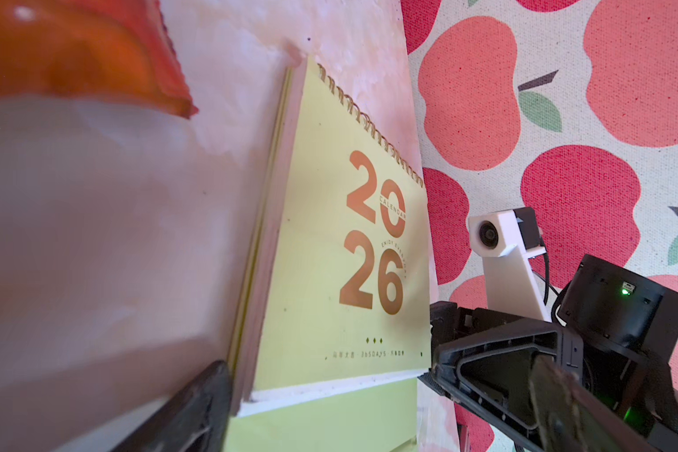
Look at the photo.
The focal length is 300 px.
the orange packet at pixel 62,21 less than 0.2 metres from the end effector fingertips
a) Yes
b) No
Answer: a
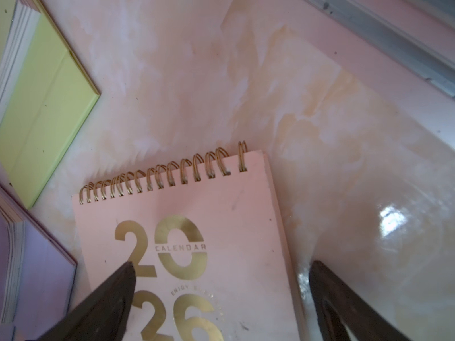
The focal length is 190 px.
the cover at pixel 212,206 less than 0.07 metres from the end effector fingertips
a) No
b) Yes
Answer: b
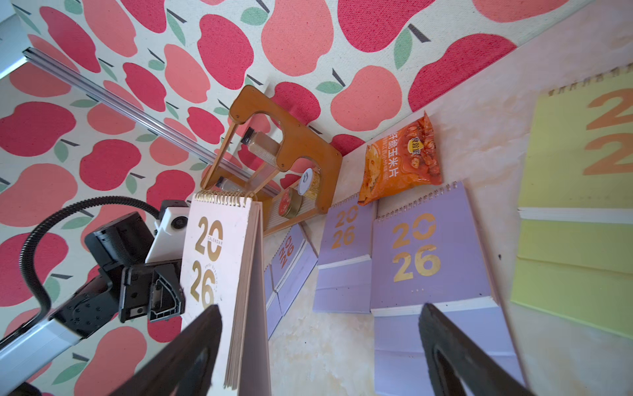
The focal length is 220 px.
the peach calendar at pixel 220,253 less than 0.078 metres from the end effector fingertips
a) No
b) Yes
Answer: a
